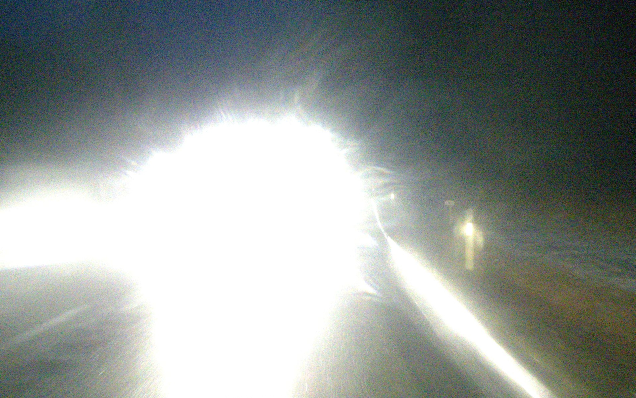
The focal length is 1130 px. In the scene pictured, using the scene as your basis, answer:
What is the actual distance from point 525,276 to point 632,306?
3.95 metres

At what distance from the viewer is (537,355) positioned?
9145 mm

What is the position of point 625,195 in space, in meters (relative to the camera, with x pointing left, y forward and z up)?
(-6.14, 22.51, -0.01)

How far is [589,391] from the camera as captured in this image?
24.5 ft

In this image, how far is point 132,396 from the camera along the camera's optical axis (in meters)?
8.02

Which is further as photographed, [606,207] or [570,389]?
[606,207]

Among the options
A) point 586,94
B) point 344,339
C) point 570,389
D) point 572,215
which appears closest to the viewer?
point 570,389

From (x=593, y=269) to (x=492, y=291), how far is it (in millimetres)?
1916

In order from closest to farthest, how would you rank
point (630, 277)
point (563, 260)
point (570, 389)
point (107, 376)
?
point (570, 389)
point (107, 376)
point (630, 277)
point (563, 260)

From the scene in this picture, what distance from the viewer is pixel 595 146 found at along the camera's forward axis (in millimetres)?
26547

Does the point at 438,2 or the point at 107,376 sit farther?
the point at 438,2

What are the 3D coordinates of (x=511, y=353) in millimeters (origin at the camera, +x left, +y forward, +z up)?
(-1639, 9523, -1323)

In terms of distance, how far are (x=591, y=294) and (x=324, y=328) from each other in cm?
333

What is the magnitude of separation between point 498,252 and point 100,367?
1340 centimetres

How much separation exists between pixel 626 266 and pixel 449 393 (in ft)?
27.4

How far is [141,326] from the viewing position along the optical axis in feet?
38.6

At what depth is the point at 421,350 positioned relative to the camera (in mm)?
10282

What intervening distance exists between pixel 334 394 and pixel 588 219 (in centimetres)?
1851

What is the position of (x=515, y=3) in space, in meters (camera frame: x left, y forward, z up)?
(-5.30, 30.04, 5.03)

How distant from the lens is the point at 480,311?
12188mm

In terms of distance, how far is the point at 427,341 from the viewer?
11.1 m

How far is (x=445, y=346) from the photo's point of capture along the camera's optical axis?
34.0 ft

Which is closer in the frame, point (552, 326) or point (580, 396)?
point (580, 396)
